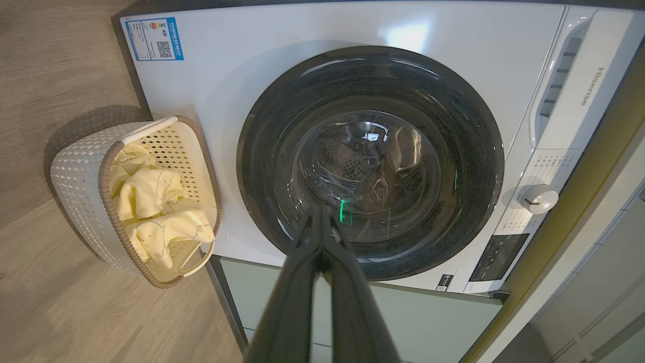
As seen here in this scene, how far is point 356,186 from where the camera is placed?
53.2 cm

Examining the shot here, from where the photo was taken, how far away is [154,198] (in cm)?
41.6

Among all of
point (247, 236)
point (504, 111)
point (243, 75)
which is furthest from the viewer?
point (247, 236)

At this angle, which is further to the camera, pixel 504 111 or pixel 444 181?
pixel 444 181

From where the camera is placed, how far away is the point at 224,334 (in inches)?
38.11

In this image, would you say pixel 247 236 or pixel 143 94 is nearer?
pixel 143 94

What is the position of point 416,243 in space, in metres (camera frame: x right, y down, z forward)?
(0.203, 0.141, 0.523)

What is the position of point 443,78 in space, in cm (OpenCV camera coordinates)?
(17.6, -14.1, 35.1)

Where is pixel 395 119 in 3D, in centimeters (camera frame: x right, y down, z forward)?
(13.1, -10.0, 43.2)

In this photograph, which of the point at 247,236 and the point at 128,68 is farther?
the point at 247,236

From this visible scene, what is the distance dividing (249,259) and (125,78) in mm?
527

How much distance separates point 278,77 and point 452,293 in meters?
0.645

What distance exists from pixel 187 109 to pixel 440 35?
1.547ft

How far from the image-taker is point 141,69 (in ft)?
1.544

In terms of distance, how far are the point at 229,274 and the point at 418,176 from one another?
0.634 metres

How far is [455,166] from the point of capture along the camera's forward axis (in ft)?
1.417

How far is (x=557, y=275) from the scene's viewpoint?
463mm

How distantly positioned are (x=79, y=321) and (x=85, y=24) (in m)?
0.533

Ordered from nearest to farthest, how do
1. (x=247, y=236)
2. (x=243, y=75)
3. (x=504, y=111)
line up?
(x=504, y=111) → (x=243, y=75) → (x=247, y=236)

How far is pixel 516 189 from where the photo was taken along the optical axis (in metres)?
0.437

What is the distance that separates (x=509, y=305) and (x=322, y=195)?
1.697 feet

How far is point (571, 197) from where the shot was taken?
0.418 m

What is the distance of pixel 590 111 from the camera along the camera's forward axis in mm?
354
